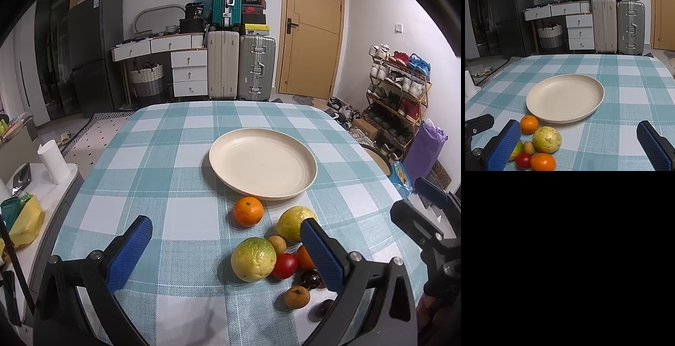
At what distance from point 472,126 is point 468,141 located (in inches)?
0.98

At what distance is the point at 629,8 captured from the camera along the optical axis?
1621 millimetres

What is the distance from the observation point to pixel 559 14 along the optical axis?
1.938 metres

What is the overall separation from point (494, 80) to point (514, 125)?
57.7cm

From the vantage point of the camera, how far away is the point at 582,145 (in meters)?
0.270

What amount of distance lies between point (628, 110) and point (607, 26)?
6.038 ft

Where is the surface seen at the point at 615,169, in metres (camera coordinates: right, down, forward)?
(0.082, 0.155, 0.214)

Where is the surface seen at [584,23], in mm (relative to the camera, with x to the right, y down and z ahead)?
(206, -913, 1947)

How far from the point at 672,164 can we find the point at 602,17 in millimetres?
2079

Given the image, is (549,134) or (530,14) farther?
(530,14)

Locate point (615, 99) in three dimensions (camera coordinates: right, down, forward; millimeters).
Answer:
(129, 40, 382)

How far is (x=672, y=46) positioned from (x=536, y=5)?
101.86 inches

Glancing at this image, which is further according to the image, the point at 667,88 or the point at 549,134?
the point at 667,88

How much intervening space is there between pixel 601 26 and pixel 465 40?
3266 millimetres

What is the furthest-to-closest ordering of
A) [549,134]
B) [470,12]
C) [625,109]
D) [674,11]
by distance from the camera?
[470,12], [674,11], [625,109], [549,134]

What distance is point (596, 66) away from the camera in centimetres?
57.7

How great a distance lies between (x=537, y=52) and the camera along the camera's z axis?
242.7 cm

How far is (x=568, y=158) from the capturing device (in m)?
0.248

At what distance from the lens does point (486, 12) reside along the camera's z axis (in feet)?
7.533

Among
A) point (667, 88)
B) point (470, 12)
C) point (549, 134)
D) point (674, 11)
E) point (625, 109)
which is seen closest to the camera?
point (549, 134)

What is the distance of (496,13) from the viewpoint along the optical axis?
85.13 inches

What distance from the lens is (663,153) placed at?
64 millimetres

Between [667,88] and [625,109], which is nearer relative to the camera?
[625,109]
